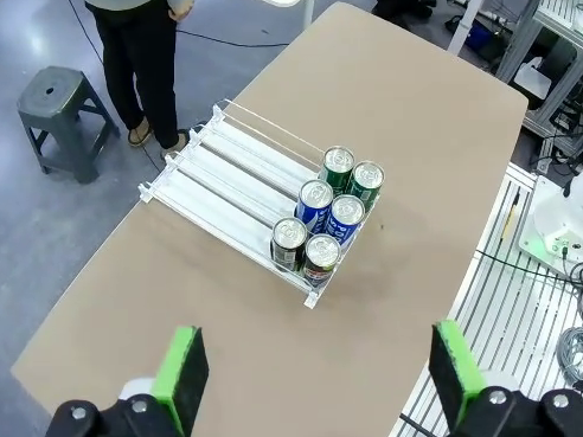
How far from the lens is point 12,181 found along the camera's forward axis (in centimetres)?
174.5

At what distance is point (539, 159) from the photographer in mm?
1957

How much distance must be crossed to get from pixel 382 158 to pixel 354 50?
12.82 inches

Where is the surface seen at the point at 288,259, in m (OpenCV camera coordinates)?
(-0.005, 0.065, 0.667)

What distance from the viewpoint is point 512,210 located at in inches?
38.78

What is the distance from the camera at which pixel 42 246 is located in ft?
5.327

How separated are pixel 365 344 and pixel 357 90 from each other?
558 mm

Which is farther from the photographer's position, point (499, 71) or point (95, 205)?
point (499, 71)

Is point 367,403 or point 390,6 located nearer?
point 367,403

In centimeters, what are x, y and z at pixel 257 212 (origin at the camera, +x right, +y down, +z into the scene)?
(-6.2, -1.1, 77.9)

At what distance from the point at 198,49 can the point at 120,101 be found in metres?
0.779

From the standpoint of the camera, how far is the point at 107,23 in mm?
1184

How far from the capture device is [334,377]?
667 mm

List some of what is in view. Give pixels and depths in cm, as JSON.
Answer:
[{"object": "dispenser", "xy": [224, 162], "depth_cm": 81.8}]

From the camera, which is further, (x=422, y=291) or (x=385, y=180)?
(x=385, y=180)

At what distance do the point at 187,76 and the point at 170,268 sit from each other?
5.394ft

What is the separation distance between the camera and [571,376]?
30.91 inches

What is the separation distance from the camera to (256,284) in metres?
0.726
